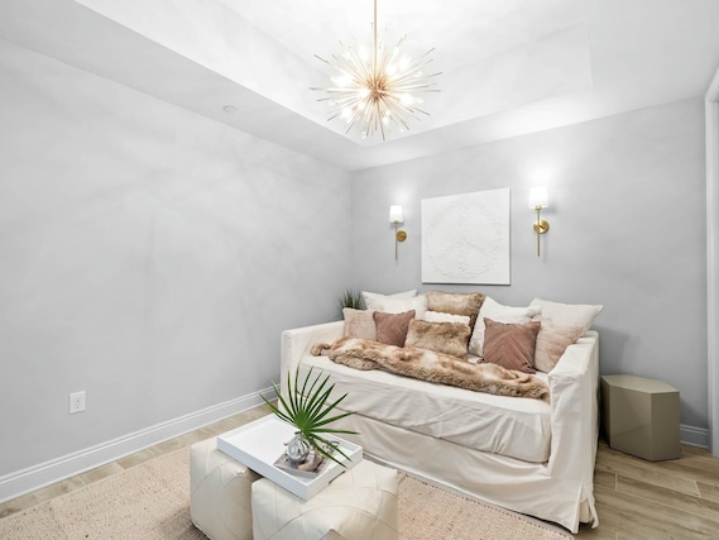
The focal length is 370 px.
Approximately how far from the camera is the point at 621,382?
2388mm

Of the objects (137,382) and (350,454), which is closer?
(350,454)

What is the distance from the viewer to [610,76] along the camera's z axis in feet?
7.23

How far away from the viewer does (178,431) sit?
2.64 m

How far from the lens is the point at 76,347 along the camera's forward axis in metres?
2.16

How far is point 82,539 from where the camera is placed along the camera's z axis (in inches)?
63.1

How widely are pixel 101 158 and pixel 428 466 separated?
2.66 meters

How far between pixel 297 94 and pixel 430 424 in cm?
245

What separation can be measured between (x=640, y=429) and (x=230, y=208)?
3.23 metres

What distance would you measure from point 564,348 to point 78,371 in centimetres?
291

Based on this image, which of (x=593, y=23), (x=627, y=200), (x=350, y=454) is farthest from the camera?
(x=627, y=200)

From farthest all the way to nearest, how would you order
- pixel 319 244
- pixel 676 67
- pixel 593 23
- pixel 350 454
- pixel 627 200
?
pixel 319 244 > pixel 627 200 > pixel 676 67 > pixel 593 23 > pixel 350 454

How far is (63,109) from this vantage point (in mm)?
2122

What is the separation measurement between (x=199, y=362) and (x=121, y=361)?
21.3 inches

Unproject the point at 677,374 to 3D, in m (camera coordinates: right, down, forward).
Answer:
(2.16, 0.71, 2.46)

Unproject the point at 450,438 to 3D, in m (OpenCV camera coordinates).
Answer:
(0.49, 0.90, 1.96)

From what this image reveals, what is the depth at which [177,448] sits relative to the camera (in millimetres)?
2446

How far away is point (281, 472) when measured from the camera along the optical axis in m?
1.34

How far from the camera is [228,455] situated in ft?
5.11

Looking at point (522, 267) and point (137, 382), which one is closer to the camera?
point (137, 382)

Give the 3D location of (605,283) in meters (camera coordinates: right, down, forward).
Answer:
(1.84, 0.10, 2.71)

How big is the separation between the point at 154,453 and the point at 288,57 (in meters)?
2.88

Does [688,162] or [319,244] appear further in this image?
[319,244]
